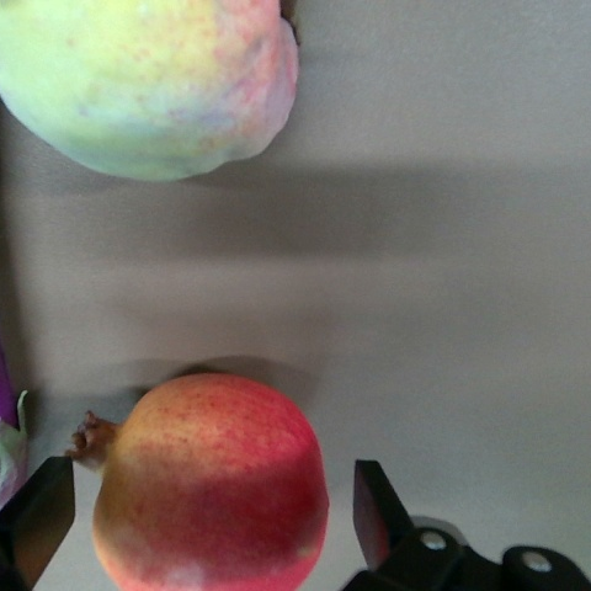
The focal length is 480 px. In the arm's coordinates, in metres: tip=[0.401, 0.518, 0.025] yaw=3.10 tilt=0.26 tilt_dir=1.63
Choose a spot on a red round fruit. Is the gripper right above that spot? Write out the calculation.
Red round fruit: pixel (209, 493)
Where the gripper would land: (218, 470)
Offset right in the image ≈ -0.001 m
Offset up in the image ≈ 0.019 m, ignoring height (the point only appears below the landing spot because of the viewpoint)
Image right, in the arm's axes = (cos(yaw), sin(yaw)) = (cos(3.10), sin(3.10)) = (-0.999, 0.042)
Image up, in the arm's axes = (-sin(yaw), cos(yaw)) = (-0.042, -0.999)
Move = offset right × image right + offset up × image up = -0.001 × (-0.999, 0.042) + 0.019 × (-0.042, -0.999) = (0.000, -0.019) m
Goal = tip + move = (0.401, 0.518) + (0.000, -0.019) = (0.401, 0.499) m
Distance to move = √(0.000² + (-0.019)²) = 0.019 m
Lined up (within 0.02 m)? 0.019 < 0.02, so yes
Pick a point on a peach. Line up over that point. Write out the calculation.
Peach: pixel (128, 74)
Where the gripper would land: (218, 470)
Offset right in the image ≈ -0.011 m
Offset up in the image ≈ 0.122 m
Image right, in the arm's axes = (cos(yaw), sin(yaw)) = (cos(3.10), sin(3.10)) = (-0.999, 0.042)
Image up, in the arm's axes = (-sin(yaw), cos(yaw)) = (-0.042, -0.999)
Move = offset right × image right + offset up × image up = -0.011 × (-0.999, 0.042) + 0.122 × (-0.042, -0.999) = (0.006, -0.122) m
Goal = tip + move = (0.401, 0.518) + (0.006, -0.122) = (0.407, 0.396) m
Distance to move = √(0.006² + (-0.122)²) = 0.122 m
Lined up before moving (within 0.02 m)? 0.122 ≥ 0.02, so no
